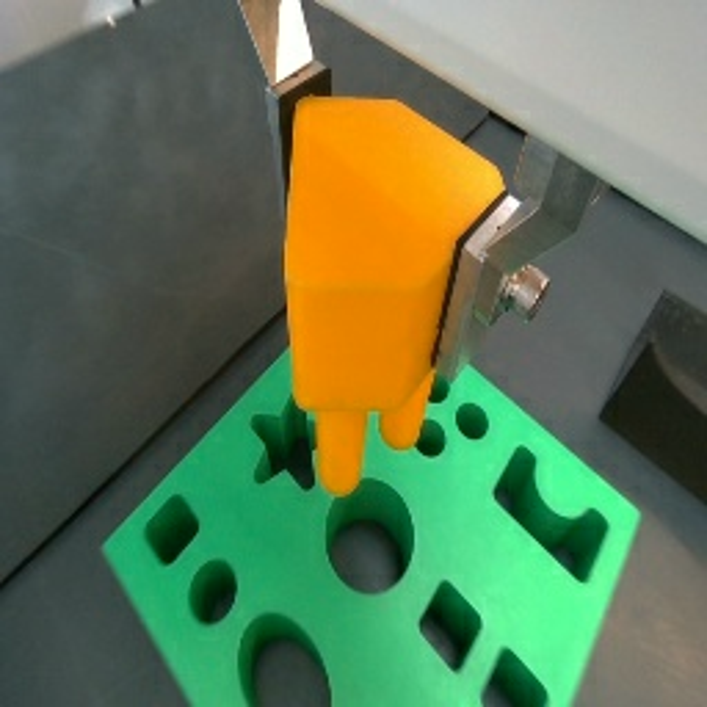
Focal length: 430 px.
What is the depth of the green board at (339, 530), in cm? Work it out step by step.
Physical size ≈ 30.5 cm
Opposite edges: (117, 530), (633, 530)
Size in pixels = 633 - 117 = 516 px
Distance from the camera = focal length * physical size / size in pixels = 430 * 30.5 / 516 = 25.4 cm
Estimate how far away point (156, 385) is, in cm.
32.9
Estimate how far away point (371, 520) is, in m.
0.30
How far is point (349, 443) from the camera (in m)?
0.15
